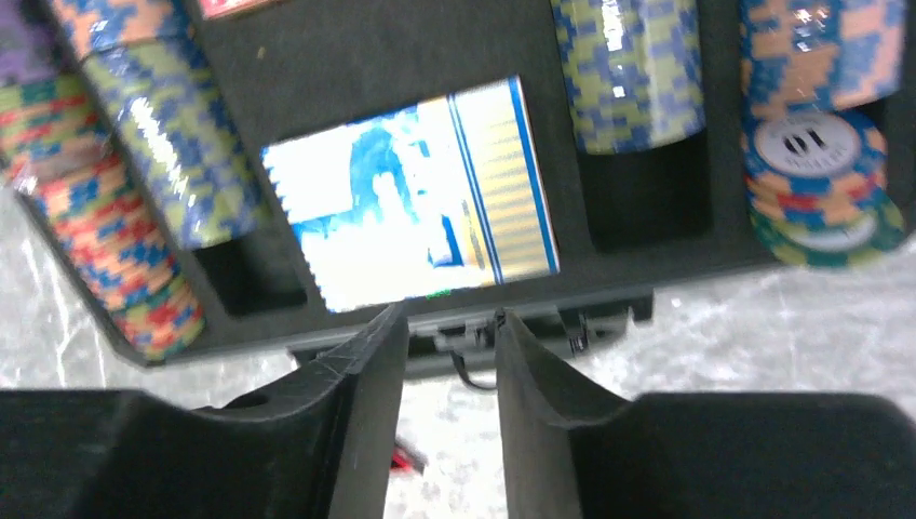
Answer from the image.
1. How far must I push the gripper forward so the fingertips line up with the disc at (x=850, y=245)?
Approximately 13 mm.
2. gripper to the disc at (x=850, y=245): go left or go right?
I'm going with right.
